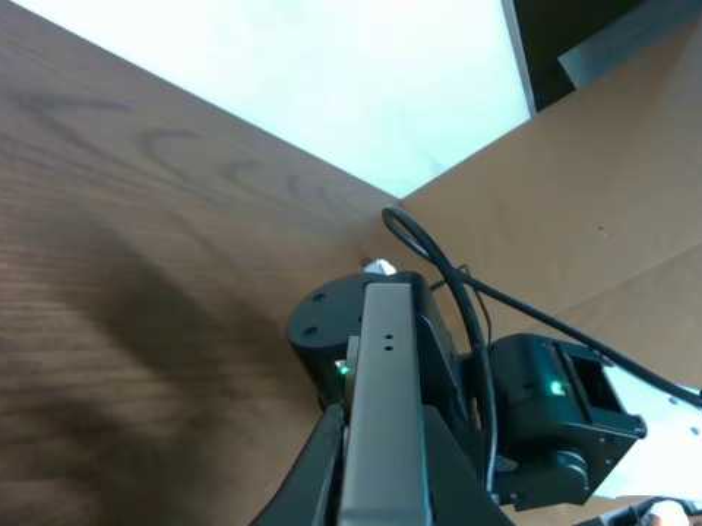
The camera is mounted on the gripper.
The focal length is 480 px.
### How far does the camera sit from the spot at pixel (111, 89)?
17.3 in.

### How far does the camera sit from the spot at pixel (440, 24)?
24.9 in.

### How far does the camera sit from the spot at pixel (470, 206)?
42.6 in.

